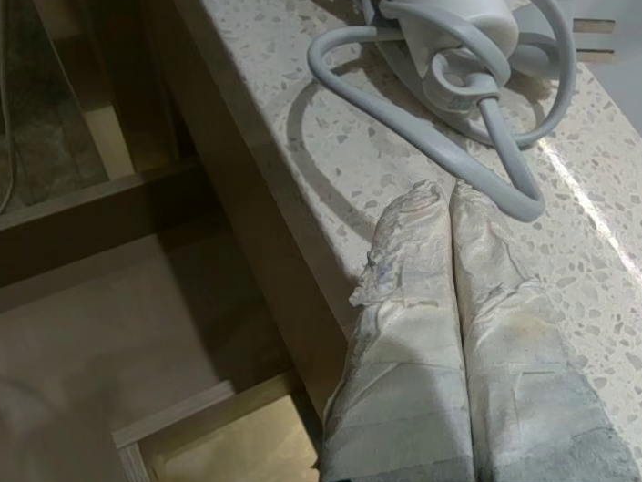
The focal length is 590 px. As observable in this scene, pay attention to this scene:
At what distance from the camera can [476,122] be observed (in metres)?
0.198

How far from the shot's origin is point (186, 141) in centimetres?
74.1

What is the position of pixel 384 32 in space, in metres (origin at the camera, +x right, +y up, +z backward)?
(0.022, 0.071, -0.201)

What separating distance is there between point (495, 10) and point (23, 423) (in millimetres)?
722

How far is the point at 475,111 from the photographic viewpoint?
19.5cm

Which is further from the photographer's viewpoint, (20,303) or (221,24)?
(20,303)

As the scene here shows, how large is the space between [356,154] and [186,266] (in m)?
0.645

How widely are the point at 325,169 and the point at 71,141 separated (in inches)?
43.14

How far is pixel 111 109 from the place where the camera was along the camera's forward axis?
762 millimetres

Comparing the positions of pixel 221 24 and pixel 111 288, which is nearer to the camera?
pixel 221 24

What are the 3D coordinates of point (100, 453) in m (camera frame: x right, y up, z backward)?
(-0.247, -0.241, -0.705)

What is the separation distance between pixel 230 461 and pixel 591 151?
658 millimetres

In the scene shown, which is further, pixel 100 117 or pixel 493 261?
pixel 100 117

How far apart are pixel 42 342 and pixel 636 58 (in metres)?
0.711

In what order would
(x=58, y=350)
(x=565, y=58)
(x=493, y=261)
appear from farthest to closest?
1. (x=58, y=350)
2. (x=565, y=58)
3. (x=493, y=261)

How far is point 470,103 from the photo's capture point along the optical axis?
17.6 centimetres

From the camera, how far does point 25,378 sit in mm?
736

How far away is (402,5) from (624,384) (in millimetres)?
133

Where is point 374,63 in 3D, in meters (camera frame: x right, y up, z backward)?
(0.019, 0.064, -0.212)

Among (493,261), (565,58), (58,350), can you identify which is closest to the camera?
(493,261)

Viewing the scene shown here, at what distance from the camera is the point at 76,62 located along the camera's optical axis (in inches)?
27.27

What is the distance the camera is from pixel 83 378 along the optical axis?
74.1 centimetres

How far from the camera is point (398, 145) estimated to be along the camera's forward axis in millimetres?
198
